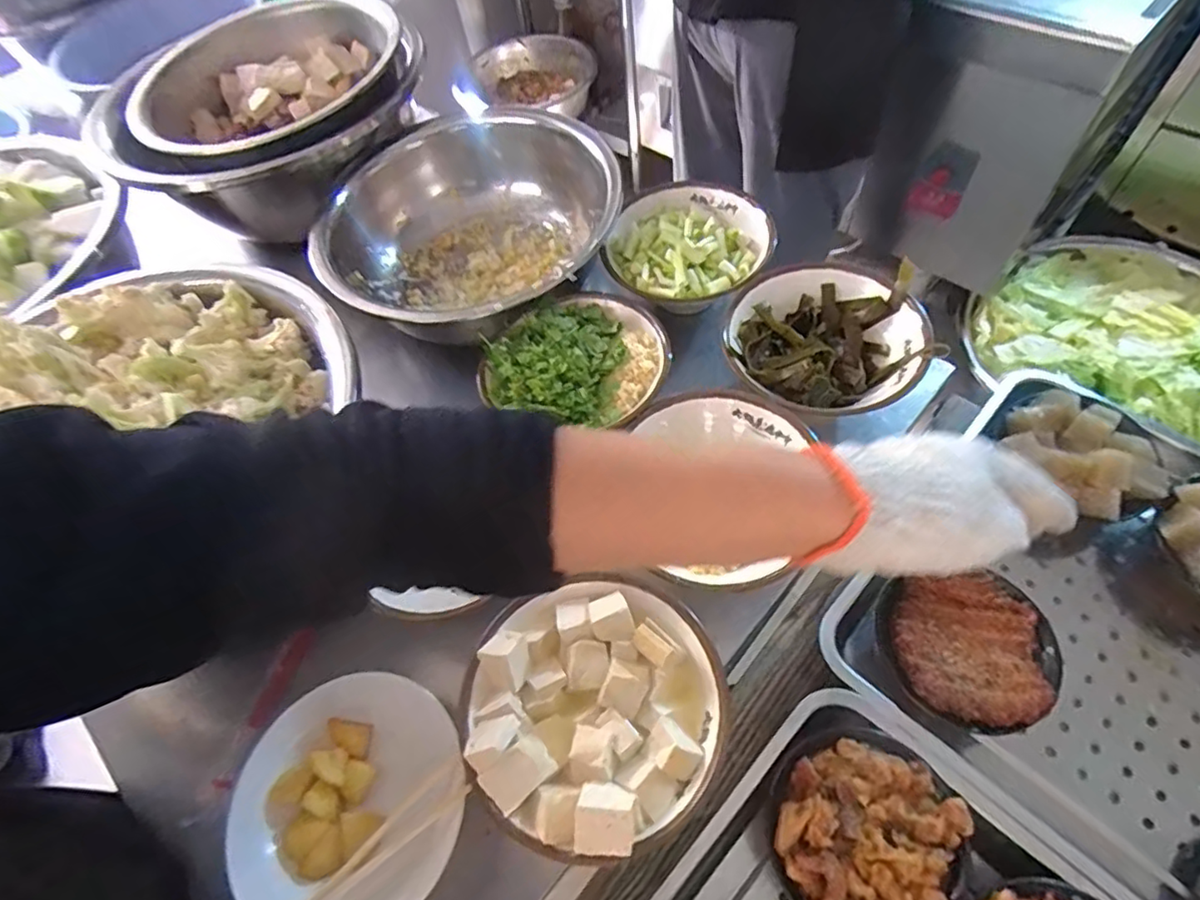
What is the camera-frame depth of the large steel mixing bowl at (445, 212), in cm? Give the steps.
Edges: (345, 304), (596, 132)
Actual span parallel to the image plane ≈ 37.1 cm
Span in the image = √((596 − 345)² + (304 − 132)²) = 304 px
Focal length ≈ 610 px
Distance = focal length × actual span / span in the image = 610 × 37.1 / 304 = 74.4 cm
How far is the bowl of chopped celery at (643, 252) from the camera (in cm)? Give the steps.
Edges: (624, 207), (749, 280)
Actual span parallel to the image plane ≈ 16.5 cm
Span in the image = √((749 − 624)² + (280 − 207)²) = 145 px
Distance = focal length × actual span / span in the image = 610 × 16.5 / 145 = 69.4 cm
